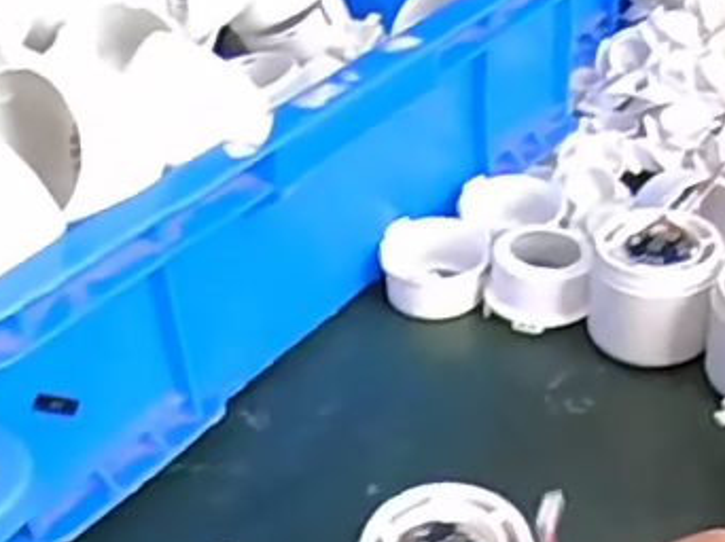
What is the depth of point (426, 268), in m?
0.562
